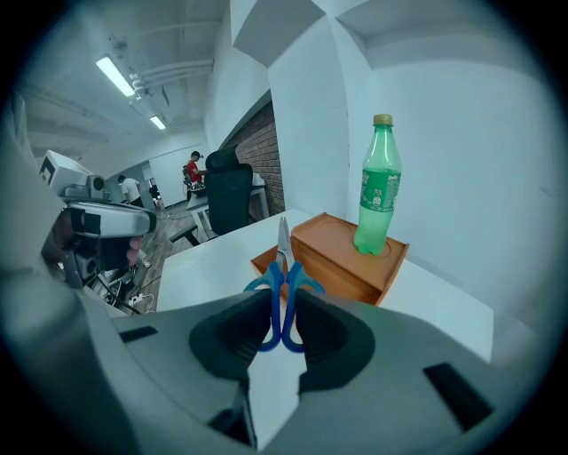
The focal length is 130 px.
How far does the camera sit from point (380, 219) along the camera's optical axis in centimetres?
19.1

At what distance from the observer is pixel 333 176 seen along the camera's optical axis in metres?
0.40

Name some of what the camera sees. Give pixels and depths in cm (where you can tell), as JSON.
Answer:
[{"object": "scissors", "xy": [284, 267]}, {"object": "box", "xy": [342, 253], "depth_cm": 25.2}, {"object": "bottle", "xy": [377, 182], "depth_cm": 16.9}]

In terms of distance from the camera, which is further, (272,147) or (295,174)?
(272,147)

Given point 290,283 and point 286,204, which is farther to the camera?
point 286,204

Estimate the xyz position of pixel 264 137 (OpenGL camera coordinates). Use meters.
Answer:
(-0.175, 0.770, -1.042)

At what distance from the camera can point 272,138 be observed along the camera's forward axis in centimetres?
94.7

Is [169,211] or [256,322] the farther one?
[169,211]

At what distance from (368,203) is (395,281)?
20.2 centimetres

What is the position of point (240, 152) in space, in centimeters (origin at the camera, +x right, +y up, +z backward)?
(-64.7, 105.4, -174.2)

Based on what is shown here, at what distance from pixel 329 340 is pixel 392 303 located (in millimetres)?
246

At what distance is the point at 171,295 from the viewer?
0.871 feet

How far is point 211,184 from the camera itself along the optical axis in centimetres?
93.9

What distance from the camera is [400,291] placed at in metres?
0.21

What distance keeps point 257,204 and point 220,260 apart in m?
1.24

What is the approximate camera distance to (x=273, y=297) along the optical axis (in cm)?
10.4

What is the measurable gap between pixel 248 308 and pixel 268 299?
0.089 ft

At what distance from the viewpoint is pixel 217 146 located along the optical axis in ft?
7.77
